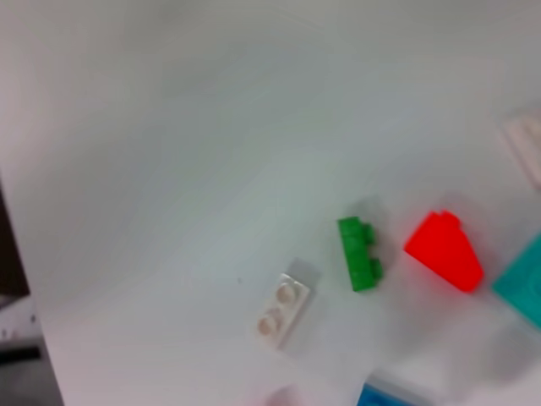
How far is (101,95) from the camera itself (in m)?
0.28

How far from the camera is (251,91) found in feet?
0.85

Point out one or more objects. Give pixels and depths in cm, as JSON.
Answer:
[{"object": "green block", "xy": [361, 254], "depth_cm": 22.1}, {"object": "red wedge", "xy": [443, 252], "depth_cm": 21.7}, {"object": "white block", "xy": [281, 309], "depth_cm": 23.6}]

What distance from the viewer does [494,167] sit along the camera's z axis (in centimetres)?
22.8

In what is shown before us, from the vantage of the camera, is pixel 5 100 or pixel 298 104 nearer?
pixel 298 104

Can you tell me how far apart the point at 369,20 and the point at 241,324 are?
16.0 centimetres

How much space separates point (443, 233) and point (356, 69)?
9.0 centimetres

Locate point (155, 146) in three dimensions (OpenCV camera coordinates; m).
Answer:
(-0.063, -0.030, 0.267)

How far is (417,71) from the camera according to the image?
0.24 m

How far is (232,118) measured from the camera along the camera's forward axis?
0.854 feet

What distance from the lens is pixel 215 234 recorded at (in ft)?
0.82

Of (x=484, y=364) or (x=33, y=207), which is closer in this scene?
(x=484, y=364)

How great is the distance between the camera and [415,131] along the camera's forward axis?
0.782 feet

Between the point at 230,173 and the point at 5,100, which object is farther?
the point at 5,100

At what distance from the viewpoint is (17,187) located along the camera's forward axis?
28.1cm

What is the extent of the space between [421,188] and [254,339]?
0.10 metres

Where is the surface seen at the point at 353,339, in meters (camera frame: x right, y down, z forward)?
(0.035, 0.060, 0.229)

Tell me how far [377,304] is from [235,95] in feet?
0.41
